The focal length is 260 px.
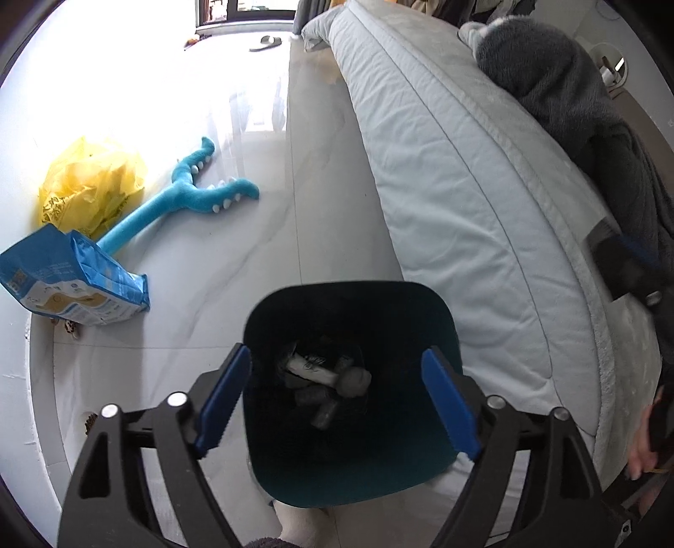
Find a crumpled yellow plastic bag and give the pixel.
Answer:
(90, 186)

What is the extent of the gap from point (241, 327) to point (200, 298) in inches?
4.36

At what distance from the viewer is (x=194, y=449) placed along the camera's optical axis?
0.056 metres

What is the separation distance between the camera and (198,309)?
48.2cm

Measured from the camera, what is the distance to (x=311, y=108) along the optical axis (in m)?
0.782

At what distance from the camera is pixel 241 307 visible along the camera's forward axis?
50.3 centimetres

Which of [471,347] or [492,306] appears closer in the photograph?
[492,306]

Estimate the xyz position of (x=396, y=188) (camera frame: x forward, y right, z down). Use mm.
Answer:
(371, 93, -140)

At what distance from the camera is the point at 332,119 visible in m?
0.771

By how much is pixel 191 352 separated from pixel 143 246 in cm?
29.0

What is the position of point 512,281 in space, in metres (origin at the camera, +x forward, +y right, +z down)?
(0.193, 0.159, 0.002)

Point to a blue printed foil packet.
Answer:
[71,283]

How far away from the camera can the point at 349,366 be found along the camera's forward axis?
470 mm

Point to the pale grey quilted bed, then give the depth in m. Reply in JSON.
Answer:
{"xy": [464, 190], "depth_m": 0.242}

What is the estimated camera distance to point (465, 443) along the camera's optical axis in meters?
0.062

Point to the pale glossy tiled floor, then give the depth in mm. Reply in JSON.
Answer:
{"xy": [319, 211], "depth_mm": 621}

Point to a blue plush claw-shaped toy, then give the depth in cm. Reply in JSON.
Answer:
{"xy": [185, 194], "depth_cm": 51.7}

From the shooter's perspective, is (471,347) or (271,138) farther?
(271,138)

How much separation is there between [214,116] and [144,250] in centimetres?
53.2

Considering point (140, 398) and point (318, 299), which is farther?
point (140, 398)

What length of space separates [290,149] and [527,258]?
26.98 inches

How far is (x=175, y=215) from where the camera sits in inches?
21.28

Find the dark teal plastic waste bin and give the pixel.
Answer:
(350, 476)
